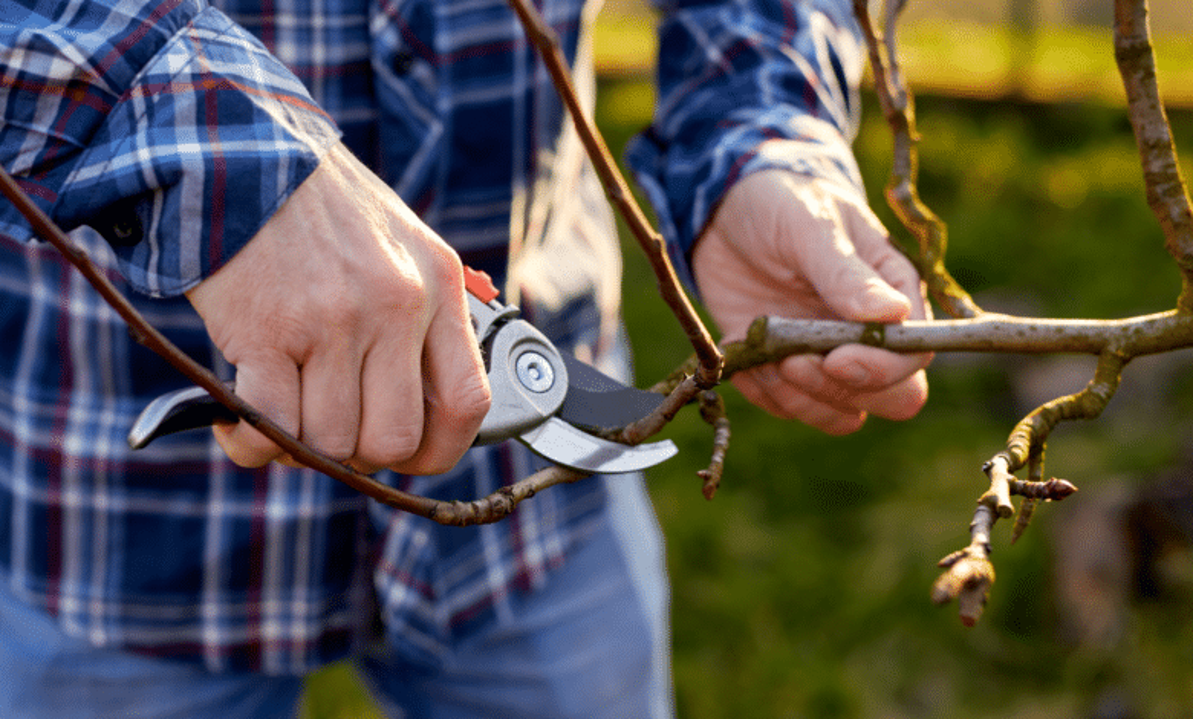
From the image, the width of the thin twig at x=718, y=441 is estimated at 6mm.
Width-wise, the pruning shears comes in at 61mm.
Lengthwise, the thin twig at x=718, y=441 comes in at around 42mm.
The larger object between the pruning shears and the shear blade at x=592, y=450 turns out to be the pruning shears.
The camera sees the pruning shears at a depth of 521mm.
